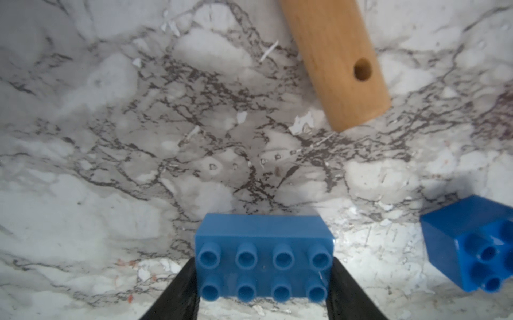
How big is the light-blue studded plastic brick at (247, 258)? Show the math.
Actual span ≈ 5.9 cm
Edges: (195, 257), (332, 260)
Apparent span = √((332 − 195)² + (260 − 257)²) = 137 px
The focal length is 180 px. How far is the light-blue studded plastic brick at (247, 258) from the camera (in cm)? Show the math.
Depth = focal length × actual span ÷ apparent span = 180 × 5.9 ÷ 137 = 7.8 cm
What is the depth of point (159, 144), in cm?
9.2
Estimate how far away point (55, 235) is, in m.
0.10
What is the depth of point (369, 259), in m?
0.11
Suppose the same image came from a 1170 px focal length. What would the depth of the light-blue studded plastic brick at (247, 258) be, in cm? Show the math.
Depth = focal length × actual span ÷ apparent span = 1170 × 5.9 ÷ 137 = 50.4 cm
